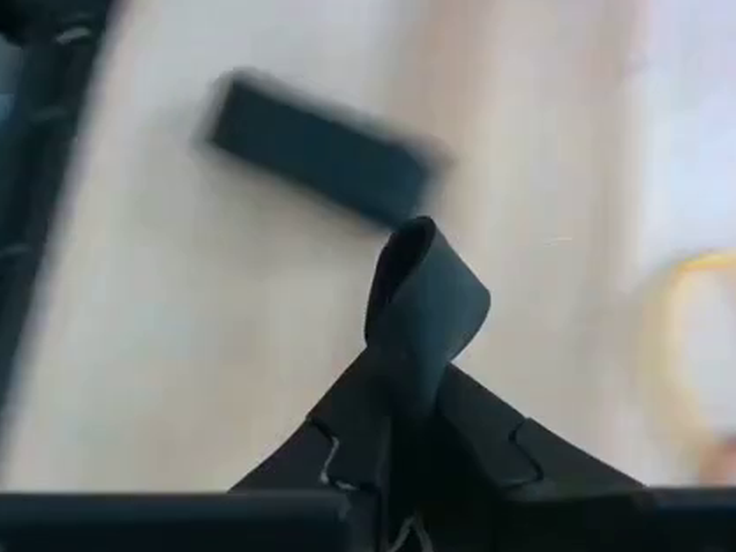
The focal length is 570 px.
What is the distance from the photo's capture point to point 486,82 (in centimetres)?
15.4

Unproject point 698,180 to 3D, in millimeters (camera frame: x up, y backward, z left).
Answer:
(26, -156, -89)

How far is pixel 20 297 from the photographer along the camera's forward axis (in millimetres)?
131

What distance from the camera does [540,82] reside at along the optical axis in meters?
0.156

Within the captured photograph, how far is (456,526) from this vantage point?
0.078 m

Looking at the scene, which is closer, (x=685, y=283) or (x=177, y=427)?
(x=177, y=427)

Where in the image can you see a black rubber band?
(417, 309)

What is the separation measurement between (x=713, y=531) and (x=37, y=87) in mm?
159

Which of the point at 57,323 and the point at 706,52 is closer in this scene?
the point at 57,323

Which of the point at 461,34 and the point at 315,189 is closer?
the point at 315,189

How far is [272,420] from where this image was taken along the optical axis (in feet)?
0.438

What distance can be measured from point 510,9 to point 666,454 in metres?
0.123

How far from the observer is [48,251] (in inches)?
5.26

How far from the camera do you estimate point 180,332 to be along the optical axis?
0.440 feet

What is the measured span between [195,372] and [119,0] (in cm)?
9.7

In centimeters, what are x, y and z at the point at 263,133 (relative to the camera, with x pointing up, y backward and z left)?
(3.1, -12.7, 2.3)

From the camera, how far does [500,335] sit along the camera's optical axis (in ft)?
0.469

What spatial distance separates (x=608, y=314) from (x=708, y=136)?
0.195 feet
